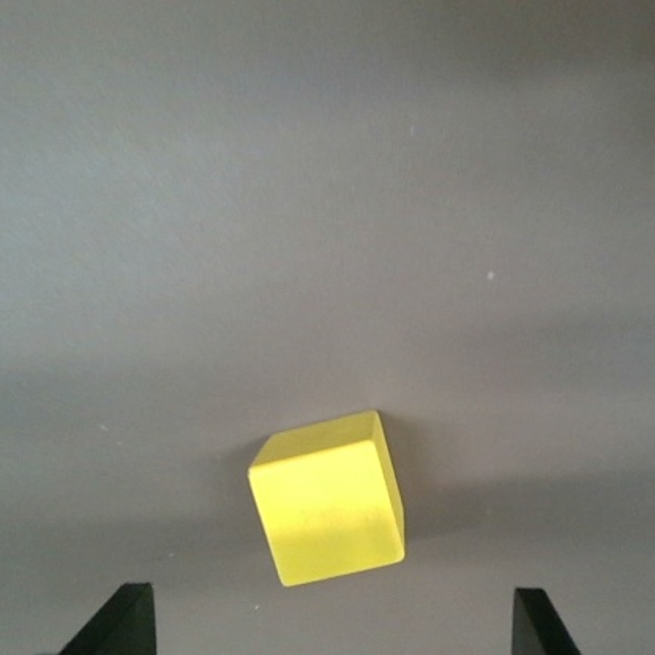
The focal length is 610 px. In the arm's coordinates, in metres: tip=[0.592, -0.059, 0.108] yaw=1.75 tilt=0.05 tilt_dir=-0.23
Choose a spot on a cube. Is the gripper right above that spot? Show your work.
Cube: at (327, 499)
Spot straight below the gripper: (352, 515)
Offset right in the image ~ -0.009 m
Offset up in the image ~ 0.007 m
Image right, in the arm's axes = (cos(yaw), sin(yaw)) = (cos(1.75), sin(1.75)) = (-0.178, 0.984)
Image up, in the arm's axes = (-sin(yaw), cos(yaw)) = (-0.984, -0.178)
Move = offset right * image right + offset up * image up = -0.009 * (-0.178, 0.984) + 0.007 * (-0.984, -0.178) = (-0.005, -0.010) m
Target = tip + move = (0.592, -0.059) + (-0.005, -0.010) = (0.587, -0.069) m
Distance to move = sqrt((-0.005)**2 + (-0.010)**2) = 0.011 m
Lined up (within 0.02 m)? 0.011 < 0.02, so yes
